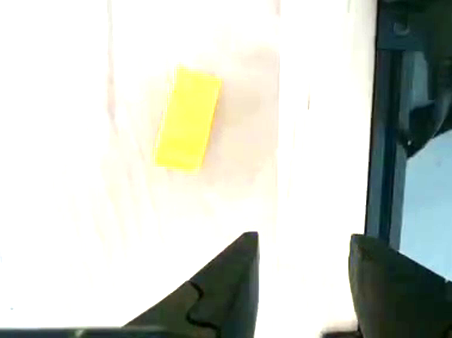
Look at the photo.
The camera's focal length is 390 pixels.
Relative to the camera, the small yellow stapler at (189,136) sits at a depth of 0.14 metres.
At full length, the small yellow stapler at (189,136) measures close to 0.04 metres.
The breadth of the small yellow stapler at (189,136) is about 0.02 metres.
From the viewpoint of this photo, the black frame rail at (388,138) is 0.18 metres away.
